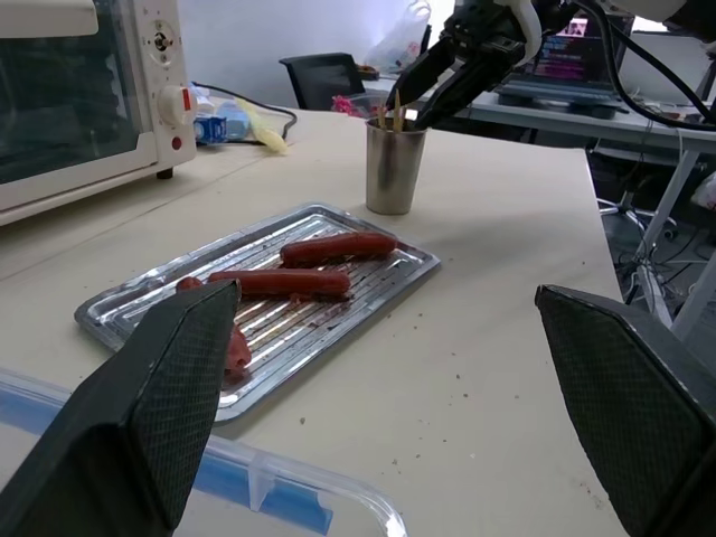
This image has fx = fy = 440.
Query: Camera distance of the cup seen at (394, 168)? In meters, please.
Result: 0.420 m
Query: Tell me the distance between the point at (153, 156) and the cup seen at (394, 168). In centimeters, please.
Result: 23.7 cm
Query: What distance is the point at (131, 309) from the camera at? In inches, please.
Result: 10.6 in
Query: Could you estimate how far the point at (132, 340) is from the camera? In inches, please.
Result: 2.7 in
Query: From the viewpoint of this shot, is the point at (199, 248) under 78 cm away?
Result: yes
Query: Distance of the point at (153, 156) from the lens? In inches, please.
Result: 17.1 in
